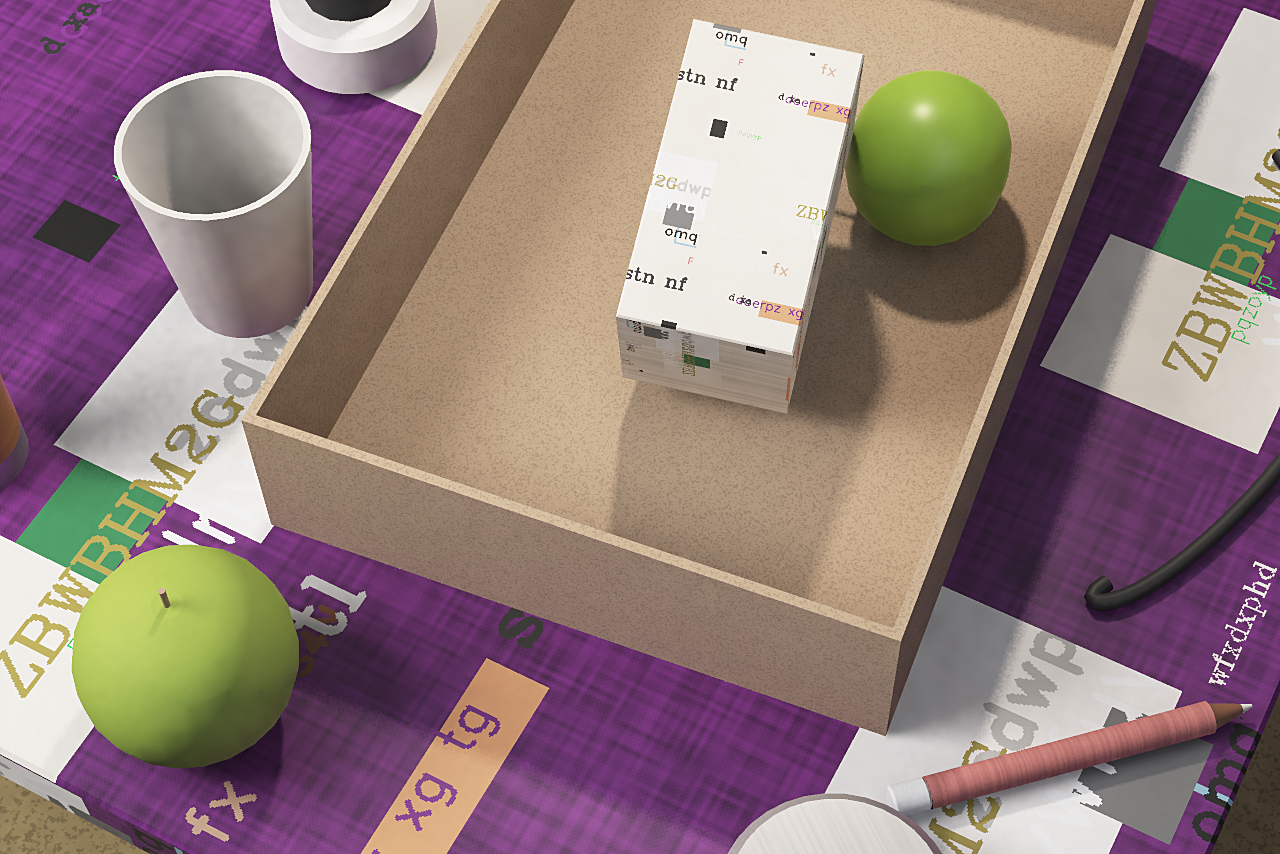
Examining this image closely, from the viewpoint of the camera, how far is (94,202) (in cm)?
102.7

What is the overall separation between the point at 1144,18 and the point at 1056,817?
0.366 meters

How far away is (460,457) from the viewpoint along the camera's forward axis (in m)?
0.945

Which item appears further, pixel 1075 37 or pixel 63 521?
pixel 1075 37

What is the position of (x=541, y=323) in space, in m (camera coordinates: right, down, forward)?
(-0.042, -0.044, 0.982)

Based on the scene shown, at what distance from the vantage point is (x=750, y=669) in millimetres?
873

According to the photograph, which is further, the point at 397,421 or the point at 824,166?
the point at 397,421

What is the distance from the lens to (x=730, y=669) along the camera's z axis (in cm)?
88.0

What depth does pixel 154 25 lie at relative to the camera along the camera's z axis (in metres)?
1.086

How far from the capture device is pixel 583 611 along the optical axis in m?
0.888

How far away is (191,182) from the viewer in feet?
3.200

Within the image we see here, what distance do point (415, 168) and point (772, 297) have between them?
0.568 ft

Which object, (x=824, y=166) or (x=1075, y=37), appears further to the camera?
(x=1075, y=37)

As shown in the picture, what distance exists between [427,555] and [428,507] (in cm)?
3.8

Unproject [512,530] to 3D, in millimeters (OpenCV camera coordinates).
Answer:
(-47, 38, 857)

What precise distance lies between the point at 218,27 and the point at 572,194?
198mm

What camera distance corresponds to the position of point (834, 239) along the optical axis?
1.004 metres

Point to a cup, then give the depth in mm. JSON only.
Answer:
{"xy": [220, 169], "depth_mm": 978}
